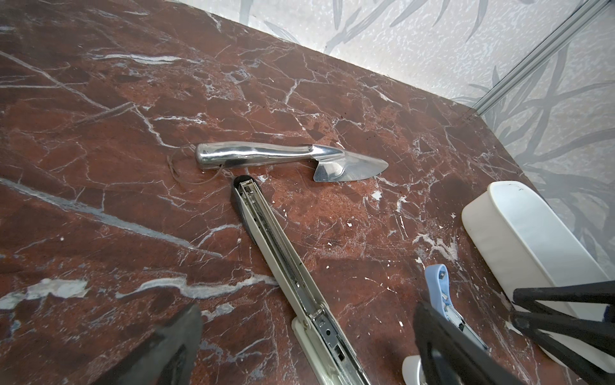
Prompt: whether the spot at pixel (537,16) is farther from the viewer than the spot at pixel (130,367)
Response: yep

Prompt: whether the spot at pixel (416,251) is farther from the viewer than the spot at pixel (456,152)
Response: nope

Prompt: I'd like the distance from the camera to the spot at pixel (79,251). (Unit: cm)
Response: 16.8 centimetres

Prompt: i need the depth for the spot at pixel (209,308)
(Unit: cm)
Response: 17.9 centimetres

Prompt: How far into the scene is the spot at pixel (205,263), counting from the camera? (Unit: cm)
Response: 19.5 centimetres

